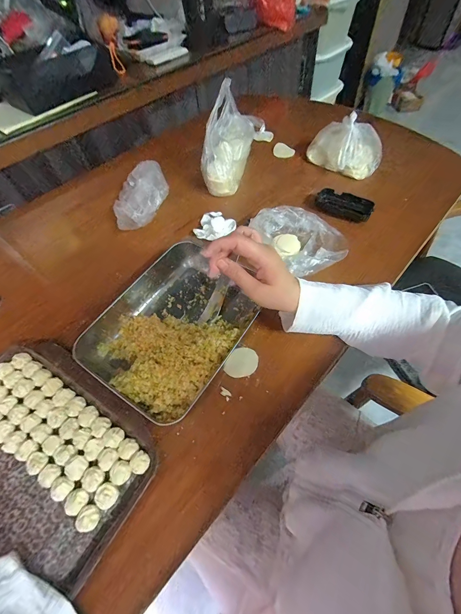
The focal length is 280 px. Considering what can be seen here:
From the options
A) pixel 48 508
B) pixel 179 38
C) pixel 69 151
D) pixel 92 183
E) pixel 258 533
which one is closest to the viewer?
pixel 48 508

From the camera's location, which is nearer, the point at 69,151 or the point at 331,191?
the point at 331,191

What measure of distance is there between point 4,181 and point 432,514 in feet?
3.259

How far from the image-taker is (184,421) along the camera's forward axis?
364 millimetres

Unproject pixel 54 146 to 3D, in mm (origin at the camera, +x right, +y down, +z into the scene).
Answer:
(-462, -423, 732)

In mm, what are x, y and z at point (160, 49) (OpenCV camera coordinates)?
(-221, -822, 865)

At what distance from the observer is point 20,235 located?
2.530 feet

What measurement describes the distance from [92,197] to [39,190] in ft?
0.441

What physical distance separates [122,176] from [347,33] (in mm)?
1444

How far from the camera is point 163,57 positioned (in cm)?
87.5

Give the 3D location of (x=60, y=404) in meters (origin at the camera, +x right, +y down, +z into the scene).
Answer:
(-0.224, 0.129, 0.380)

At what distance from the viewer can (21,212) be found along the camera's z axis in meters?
0.757

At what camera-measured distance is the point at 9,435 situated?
0.367 meters

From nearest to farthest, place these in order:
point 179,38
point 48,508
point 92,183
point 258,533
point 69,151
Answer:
point 48,508
point 258,533
point 69,151
point 92,183
point 179,38

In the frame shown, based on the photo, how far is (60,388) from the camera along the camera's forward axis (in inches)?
15.49

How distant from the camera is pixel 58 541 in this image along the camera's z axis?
0.314 metres

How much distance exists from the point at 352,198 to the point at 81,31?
0.913 metres

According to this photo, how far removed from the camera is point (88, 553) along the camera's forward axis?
0.997 feet

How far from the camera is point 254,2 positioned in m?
1.013

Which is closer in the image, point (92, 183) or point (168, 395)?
point (168, 395)

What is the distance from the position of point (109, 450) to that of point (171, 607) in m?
0.819

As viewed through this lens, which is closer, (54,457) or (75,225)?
(54,457)

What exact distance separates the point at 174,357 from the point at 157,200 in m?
0.343
